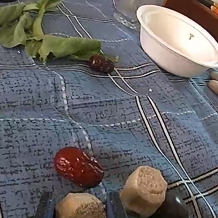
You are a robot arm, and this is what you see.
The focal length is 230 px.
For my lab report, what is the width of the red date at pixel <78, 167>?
0.8 inches.
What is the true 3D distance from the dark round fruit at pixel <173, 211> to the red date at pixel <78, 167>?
2.7 inches.
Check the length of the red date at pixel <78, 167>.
1.3 inches.
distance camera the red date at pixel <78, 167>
5.5 inches.
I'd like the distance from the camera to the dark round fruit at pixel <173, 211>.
5.4 inches.
